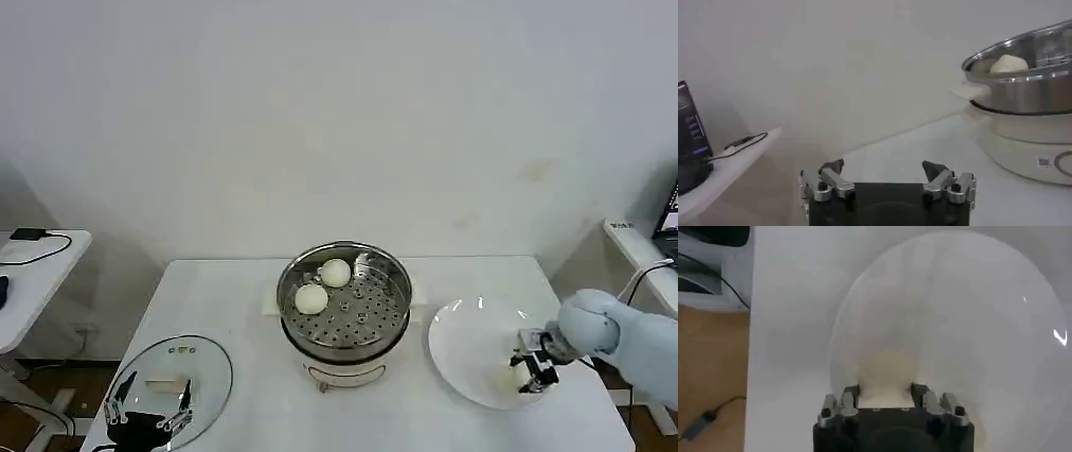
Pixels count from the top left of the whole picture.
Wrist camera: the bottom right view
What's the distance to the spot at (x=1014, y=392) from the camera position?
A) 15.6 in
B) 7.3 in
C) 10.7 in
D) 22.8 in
C
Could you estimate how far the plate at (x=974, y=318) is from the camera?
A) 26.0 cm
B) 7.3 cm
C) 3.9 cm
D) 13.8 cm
A
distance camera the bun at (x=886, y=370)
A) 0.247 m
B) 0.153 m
A
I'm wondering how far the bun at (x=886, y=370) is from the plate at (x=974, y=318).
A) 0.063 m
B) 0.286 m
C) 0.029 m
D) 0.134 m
D
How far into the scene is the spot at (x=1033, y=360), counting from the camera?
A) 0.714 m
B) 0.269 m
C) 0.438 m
B
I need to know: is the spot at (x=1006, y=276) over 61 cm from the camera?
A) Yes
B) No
B
